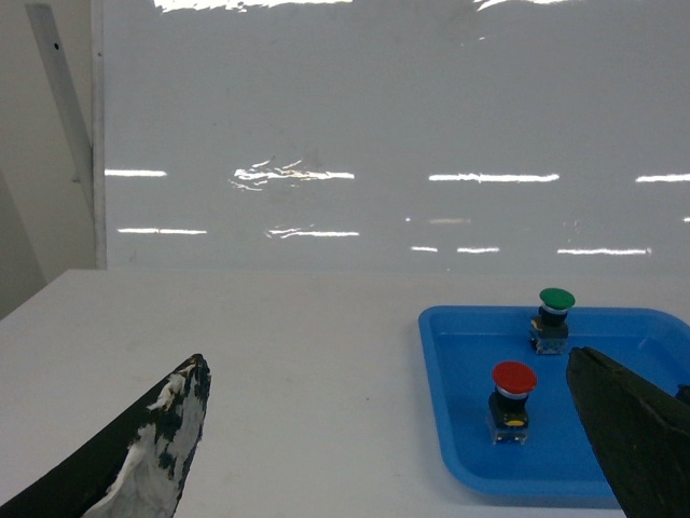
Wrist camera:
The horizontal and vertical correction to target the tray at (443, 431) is 0.073m to the right and 0.256m down.
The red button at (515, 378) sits 0.325m from the gripper's fingertips.
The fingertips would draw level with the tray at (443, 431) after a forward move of 0.188m.
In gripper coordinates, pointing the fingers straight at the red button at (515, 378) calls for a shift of 0.136m to the right and 0.210m down.
